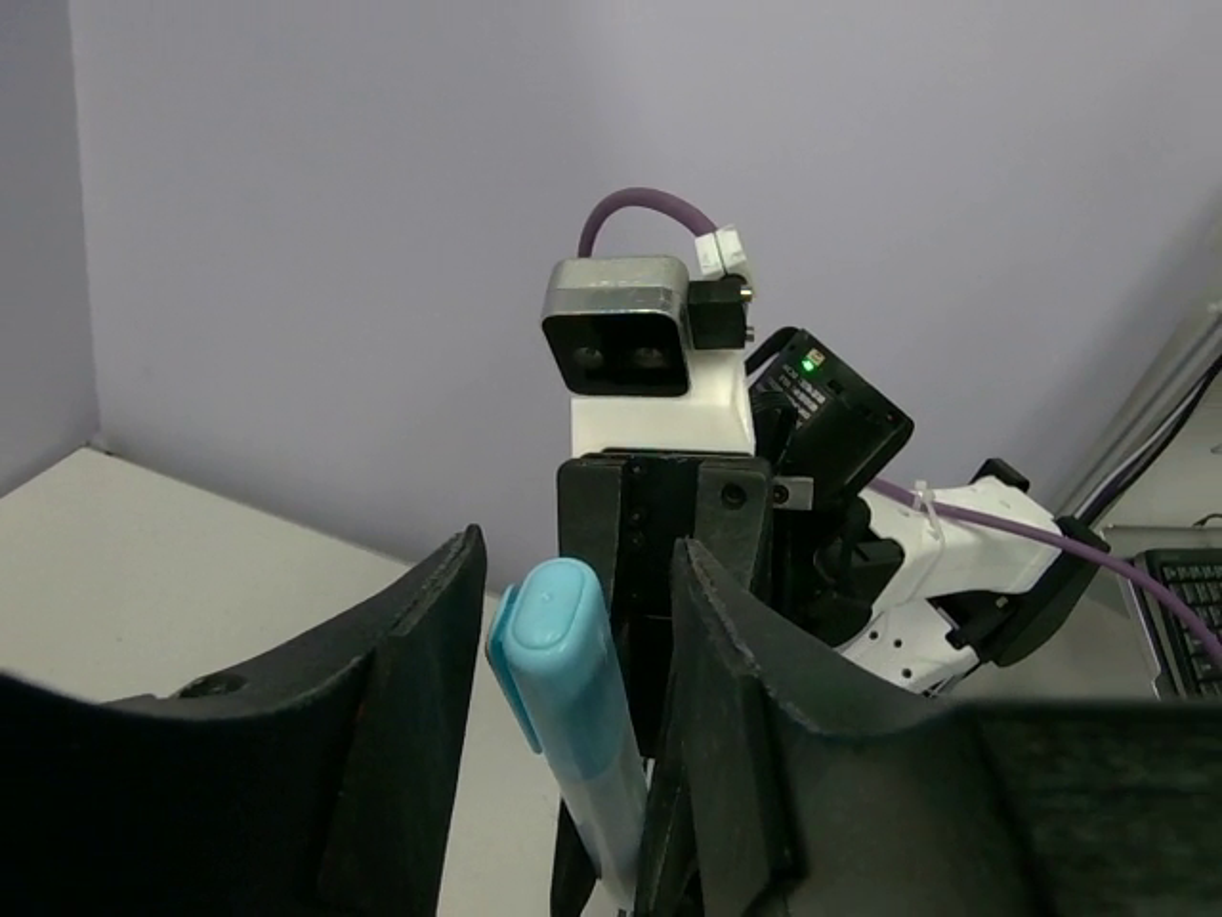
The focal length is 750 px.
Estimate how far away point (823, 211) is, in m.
0.642
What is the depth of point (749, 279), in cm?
22.8
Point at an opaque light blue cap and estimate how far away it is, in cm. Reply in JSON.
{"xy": [554, 660], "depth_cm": 11.8}
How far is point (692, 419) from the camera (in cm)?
23.4
